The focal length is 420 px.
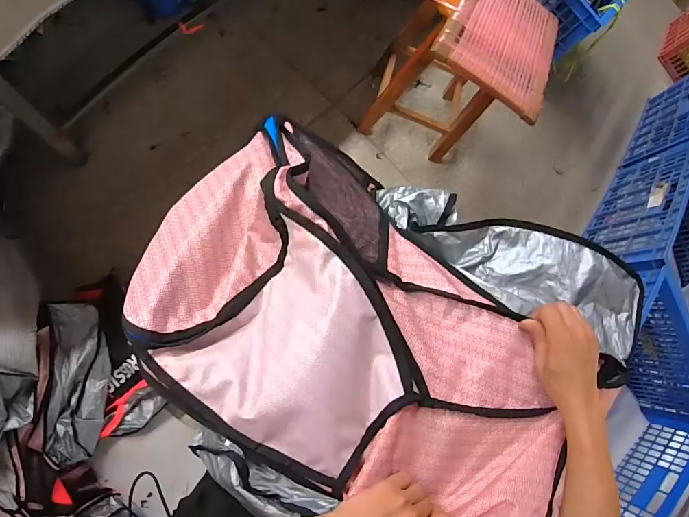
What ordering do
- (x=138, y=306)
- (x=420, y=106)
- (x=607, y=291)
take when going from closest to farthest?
1. (x=138, y=306)
2. (x=607, y=291)
3. (x=420, y=106)

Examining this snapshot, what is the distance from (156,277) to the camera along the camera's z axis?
0.430m

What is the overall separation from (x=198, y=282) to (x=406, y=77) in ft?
2.358

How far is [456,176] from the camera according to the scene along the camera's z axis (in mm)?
1286

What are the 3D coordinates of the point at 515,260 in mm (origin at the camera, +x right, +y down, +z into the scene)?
(238, 5, 546)

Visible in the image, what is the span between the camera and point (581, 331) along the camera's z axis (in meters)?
0.425

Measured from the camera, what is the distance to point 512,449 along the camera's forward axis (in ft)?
1.472

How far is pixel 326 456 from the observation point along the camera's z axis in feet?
1.307

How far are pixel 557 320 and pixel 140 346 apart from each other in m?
0.463

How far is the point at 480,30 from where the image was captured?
668 millimetres

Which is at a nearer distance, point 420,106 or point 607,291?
point 607,291

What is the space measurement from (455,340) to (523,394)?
0.375 feet

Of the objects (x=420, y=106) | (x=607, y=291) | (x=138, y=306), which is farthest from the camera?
(x=420, y=106)

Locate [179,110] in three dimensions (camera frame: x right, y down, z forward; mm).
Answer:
(-479, -444, 1124)

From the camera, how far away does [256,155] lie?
565 millimetres

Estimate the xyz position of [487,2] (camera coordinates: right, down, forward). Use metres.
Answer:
(0.302, -0.486, 0.677)

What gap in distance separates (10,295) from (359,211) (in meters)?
0.779

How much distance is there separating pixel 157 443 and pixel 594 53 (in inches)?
86.10

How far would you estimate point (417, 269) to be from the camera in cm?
52.0

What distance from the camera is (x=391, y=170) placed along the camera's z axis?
122.2 cm

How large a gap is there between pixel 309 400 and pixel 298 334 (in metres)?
0.069

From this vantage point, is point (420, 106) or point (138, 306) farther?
point (420, 106)
